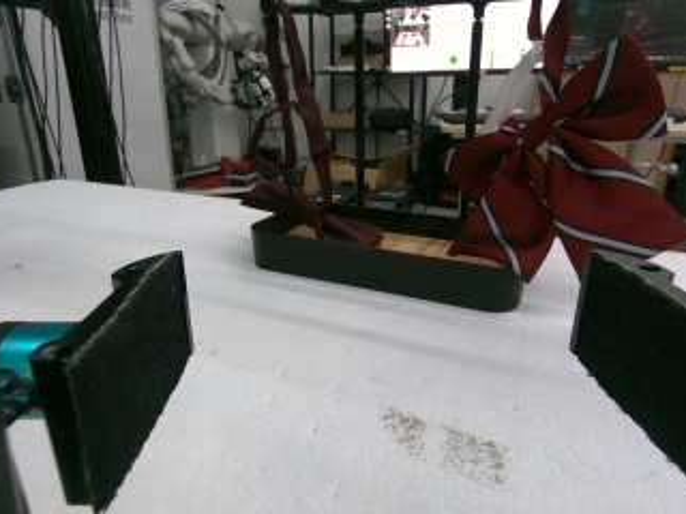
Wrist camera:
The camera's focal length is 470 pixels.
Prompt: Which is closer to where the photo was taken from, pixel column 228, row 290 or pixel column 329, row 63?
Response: pixel column 228, row 290

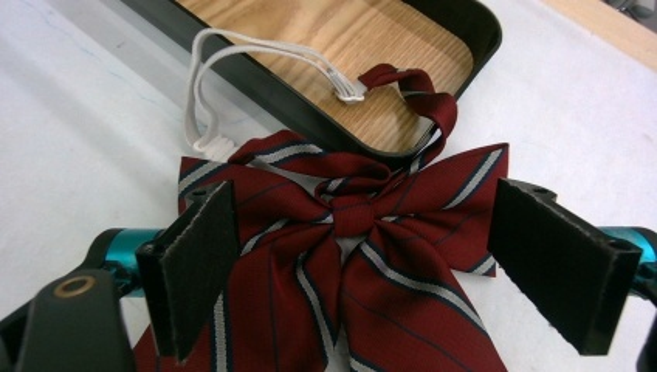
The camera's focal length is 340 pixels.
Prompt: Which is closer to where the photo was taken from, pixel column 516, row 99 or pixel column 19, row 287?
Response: pixel column 19, row 287

